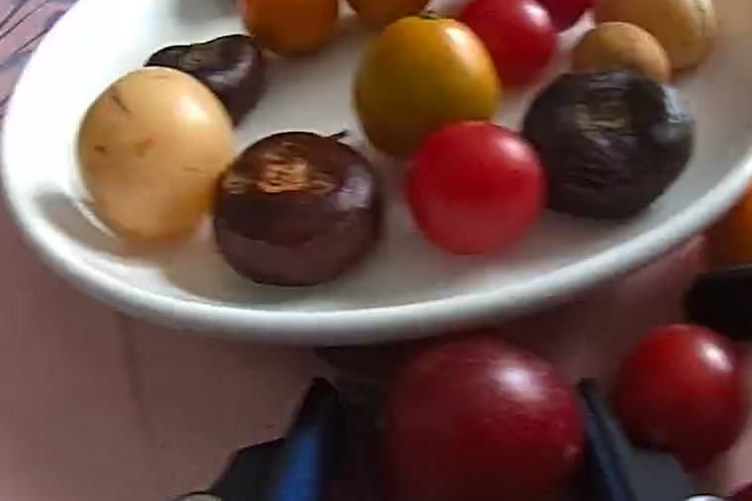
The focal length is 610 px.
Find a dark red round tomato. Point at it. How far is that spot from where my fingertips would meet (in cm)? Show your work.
Where the fingertips would meet: pixel (450, 404), depth ≈ 13.1 cm
Dark red round tomato: pixel (481, 431), depth ≈ 9.3 cm
Ahead = object depth − fingertip depth = 9.3 − 13.1 = -3.8 cm
Right of the fingertips ≈ 0.5 cm
Down from the fingertips ≈ -0.6 cm
Total distance = √(ahead² + right² + down²) = √((-3.8)² + 0.5² + (-0.6)²) = 3.9 cm
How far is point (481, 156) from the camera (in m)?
0.126
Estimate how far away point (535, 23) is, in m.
0.174
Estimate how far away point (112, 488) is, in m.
0.119
